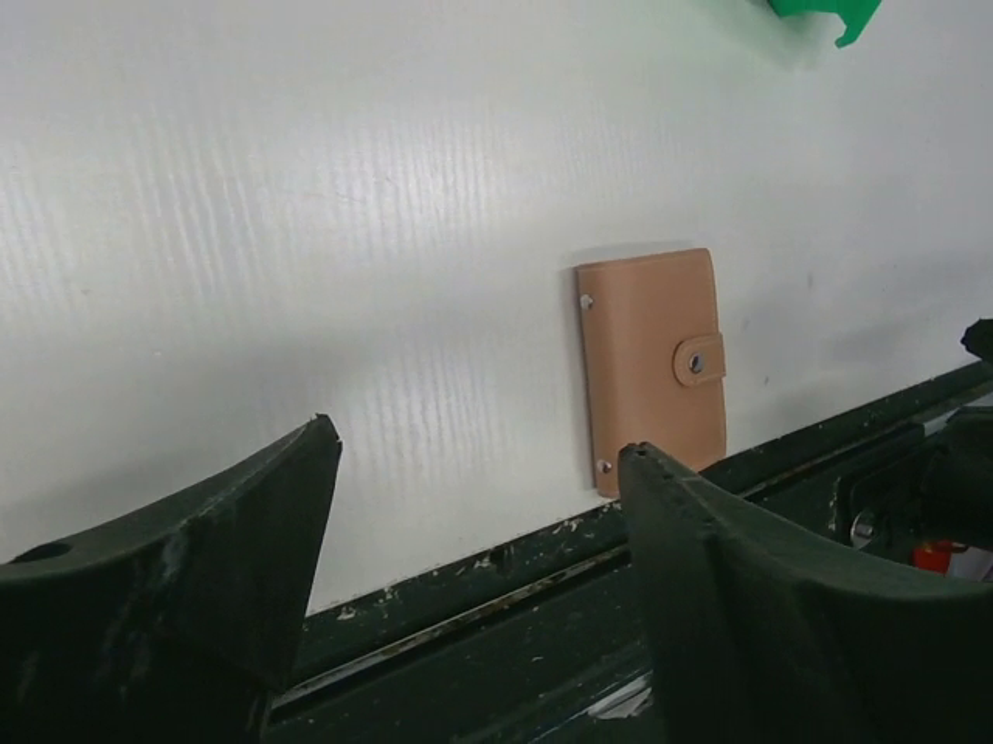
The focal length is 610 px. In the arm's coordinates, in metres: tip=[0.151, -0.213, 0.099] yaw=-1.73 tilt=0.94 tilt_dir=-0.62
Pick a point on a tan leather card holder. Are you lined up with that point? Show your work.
Tan leather card holder: at (653, 344)
Going straight down, the gripper lands at: (361, 417)
Error right in the picture ≈ 0.128 m
Error up in the picture ≈ 0.026 m
Picture right, in the arm's axes = (cos(yaw), sin(yaw)) = (cos(-1.73), sin(-1.73)) = (-0.159, -0.987)
Picture up, in the arm's axes = (-sin(yaw), cos(yaw)) = (0.987, -0.159)
Move = error right × picture right + error up × picture up = 0.128 × (-0.159, -0.987) + 0.026 × (0.987, -0.159) = (0.005, -0.130) m
Goal = tip + move = (0.151, -0.213) + (0.005, -0.130) = (0.156, -0.343) m
Length of the move = √(0.005² + (-0.130)²) = 0.130 m
Lined up (within 0.02 m)? 0.130 ≥ 0.02, so no
